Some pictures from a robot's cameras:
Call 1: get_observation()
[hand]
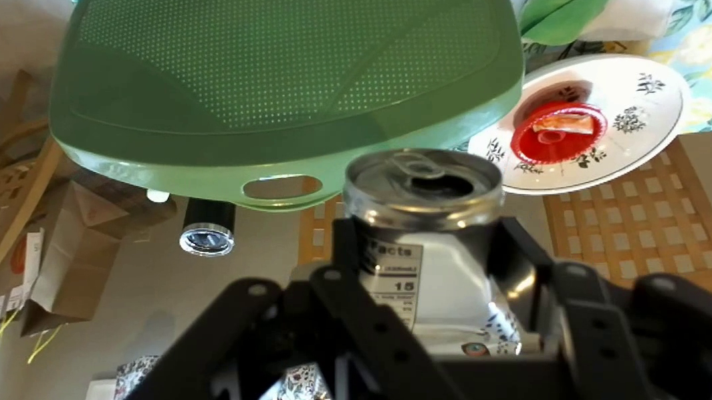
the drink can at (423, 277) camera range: 161 millimetres.
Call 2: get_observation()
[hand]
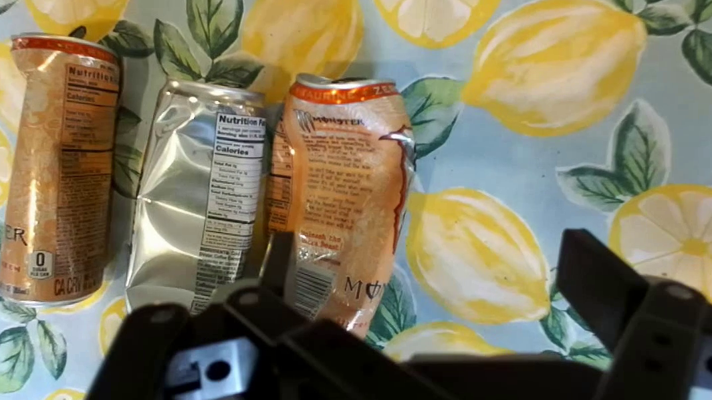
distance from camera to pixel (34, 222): 267 millimetres.
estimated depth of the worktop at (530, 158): 272 millimetres.
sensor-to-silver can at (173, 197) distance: 260 millimetres.
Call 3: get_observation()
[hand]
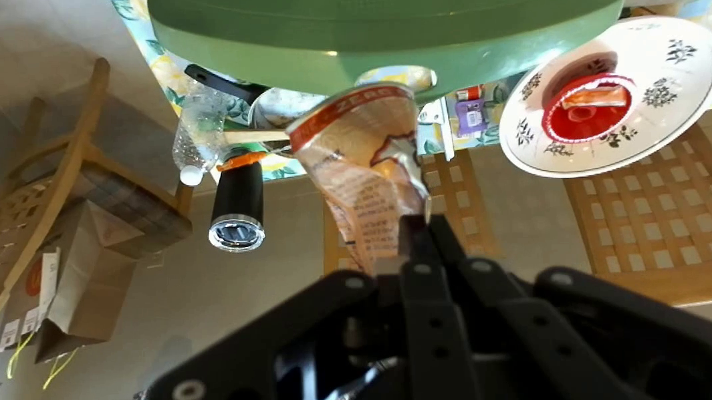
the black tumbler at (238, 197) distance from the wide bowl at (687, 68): 752 millimetres.
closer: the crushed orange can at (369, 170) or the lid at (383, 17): The crushed orange can.
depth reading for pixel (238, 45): 249 millimetres.
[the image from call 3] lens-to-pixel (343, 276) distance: 120 millimetres.
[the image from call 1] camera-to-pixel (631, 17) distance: 685 millimetres.
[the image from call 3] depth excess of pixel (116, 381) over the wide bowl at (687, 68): 941 millimetres.
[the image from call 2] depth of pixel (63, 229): 277 millimetres.
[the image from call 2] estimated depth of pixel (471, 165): 278 millimetres.
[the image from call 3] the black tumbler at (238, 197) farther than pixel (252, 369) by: 747 millimetres.
